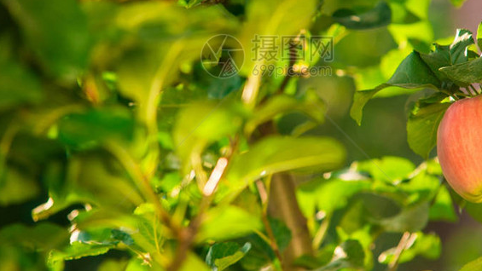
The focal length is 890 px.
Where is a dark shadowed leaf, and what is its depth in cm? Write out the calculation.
Position in the image: (363, 17)
Edges: (332, 19), (391, 14)
Size in the image = √((391 - 332)² + (19 - 14)²) = 59 px
Actual size ≈ 5.7 cm
Distance = focal length · actual size / size in the image = 890 · 5.7 / 59 = 86.0 cm
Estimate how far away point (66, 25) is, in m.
0.418
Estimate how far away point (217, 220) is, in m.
0.449
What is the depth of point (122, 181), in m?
0.456
